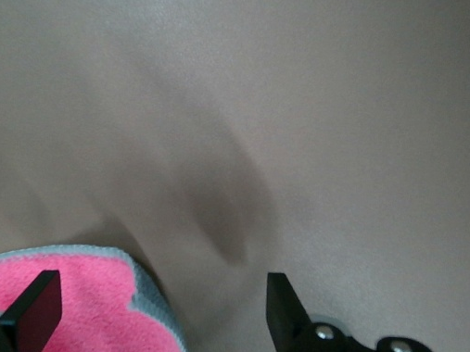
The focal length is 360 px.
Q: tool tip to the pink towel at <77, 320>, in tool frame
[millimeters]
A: Left 43 mm, down 21 mm, forward 2 mm
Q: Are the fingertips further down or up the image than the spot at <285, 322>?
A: Up
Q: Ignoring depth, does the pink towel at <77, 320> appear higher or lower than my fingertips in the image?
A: Lower
